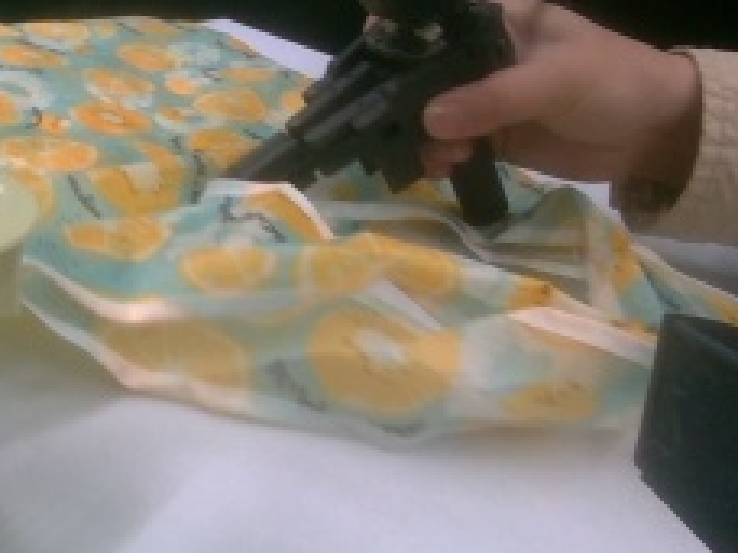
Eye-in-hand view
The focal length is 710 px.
What's the range from the camera to pixel (597,240)? In millimetres, please. Format: JSON
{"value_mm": 334}

Range to pixel (603,486)? In millimetres, please. Format: JSON
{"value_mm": 237}

Tell me the distance from the viewpoint to pixel (464,82). In millimetres, please. Format: JSON
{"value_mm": 296}

Pixel (435,367) or pixel (535,166), farther from camera? Format: JSON
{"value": "pixel (535,166)"}

Does the camera see pixel (377,331) from a shorter distance than pixel (357,205)? Format: JSON
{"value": true}

Report the point-to-point distance between pixel (357,205) and pixel (377,331). In millimetres, please. Format: JSON
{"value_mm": 135}

